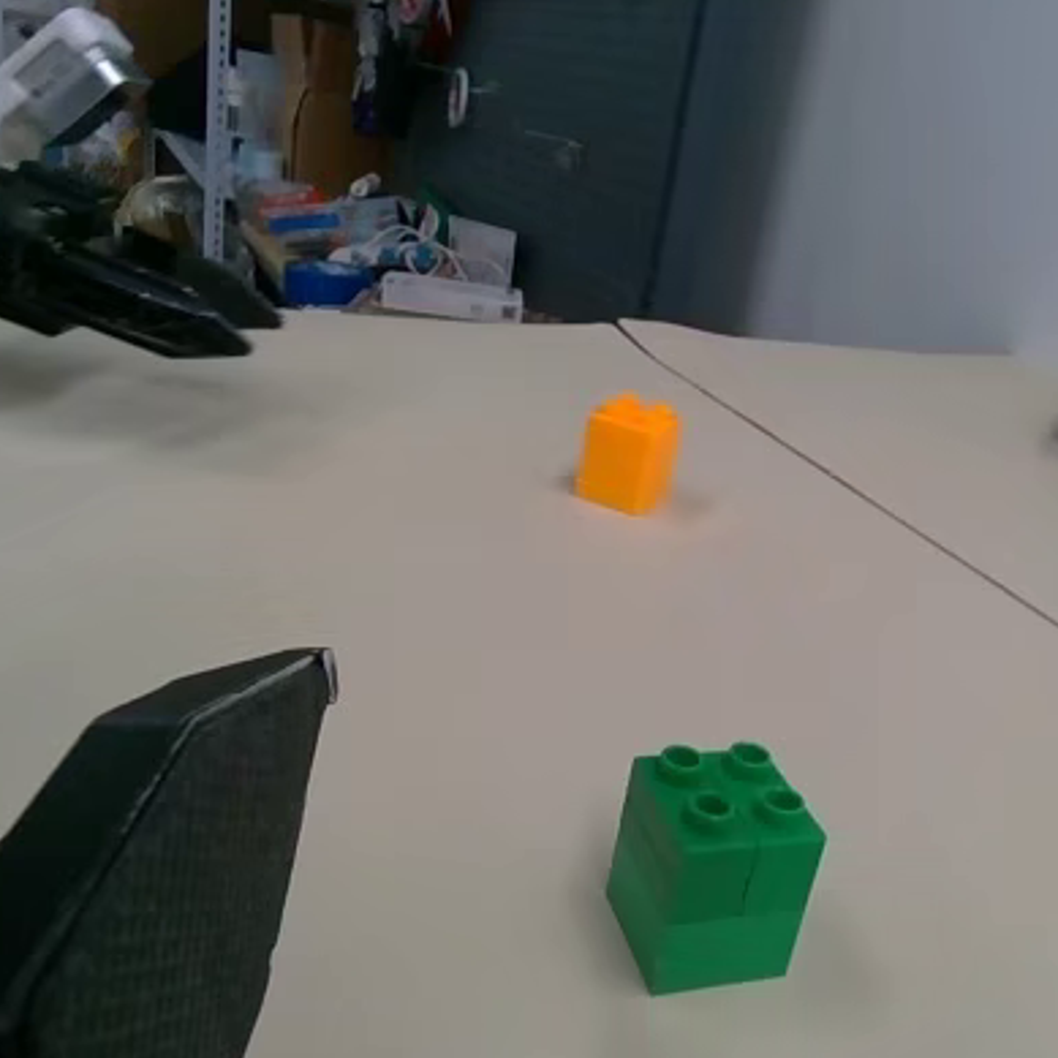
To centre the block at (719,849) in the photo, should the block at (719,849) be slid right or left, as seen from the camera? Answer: left
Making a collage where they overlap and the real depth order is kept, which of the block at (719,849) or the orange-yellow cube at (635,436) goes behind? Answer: the orange-yellow cube
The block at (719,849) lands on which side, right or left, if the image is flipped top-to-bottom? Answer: right
